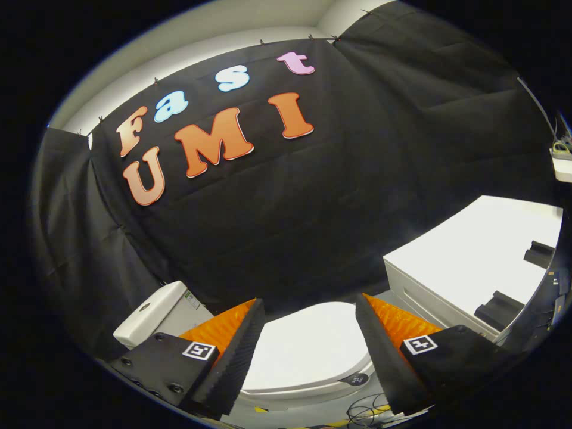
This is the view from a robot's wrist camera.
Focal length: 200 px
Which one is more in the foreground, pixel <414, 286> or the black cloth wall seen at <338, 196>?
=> Pixel <414, 286>
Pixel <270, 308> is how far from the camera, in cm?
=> 119.9 cm
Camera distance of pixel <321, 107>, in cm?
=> 93.6 cm
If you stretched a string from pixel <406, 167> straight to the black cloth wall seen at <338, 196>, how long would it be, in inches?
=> 18.3 in
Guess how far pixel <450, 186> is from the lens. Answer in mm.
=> 893 mm
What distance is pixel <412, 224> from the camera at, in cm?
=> 102.5 cm
